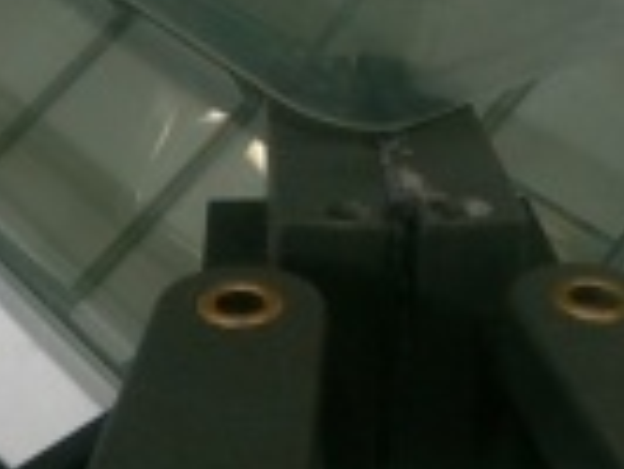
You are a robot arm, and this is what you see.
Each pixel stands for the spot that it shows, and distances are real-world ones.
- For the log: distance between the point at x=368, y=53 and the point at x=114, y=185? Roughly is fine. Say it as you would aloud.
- sixteen centimetres
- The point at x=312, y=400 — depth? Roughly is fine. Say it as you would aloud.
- seven centimetres
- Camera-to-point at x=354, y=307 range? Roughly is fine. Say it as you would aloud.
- nine centimetres
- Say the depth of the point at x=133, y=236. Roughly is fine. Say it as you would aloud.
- twenty-three centimetres
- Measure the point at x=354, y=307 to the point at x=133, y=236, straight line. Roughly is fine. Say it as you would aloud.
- fifteen centimetres
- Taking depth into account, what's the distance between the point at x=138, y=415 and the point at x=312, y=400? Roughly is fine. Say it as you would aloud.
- one centimetre
